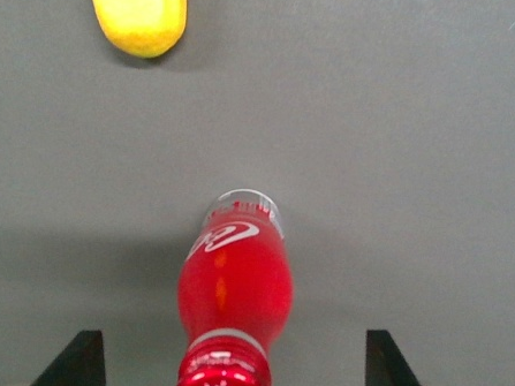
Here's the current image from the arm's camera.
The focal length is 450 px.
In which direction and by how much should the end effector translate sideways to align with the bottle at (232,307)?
Roughly 0.1 centimeters to the right for the bottle at (232,307).
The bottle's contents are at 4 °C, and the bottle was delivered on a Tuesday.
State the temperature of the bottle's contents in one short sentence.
The bottle's contents are at 4 °C.
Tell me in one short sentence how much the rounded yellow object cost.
I can't tell from the photo what the yellow object cost.
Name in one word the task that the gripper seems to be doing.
Grasping
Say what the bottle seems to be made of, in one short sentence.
The bottle seems to be made of smooth, glossy plastic.
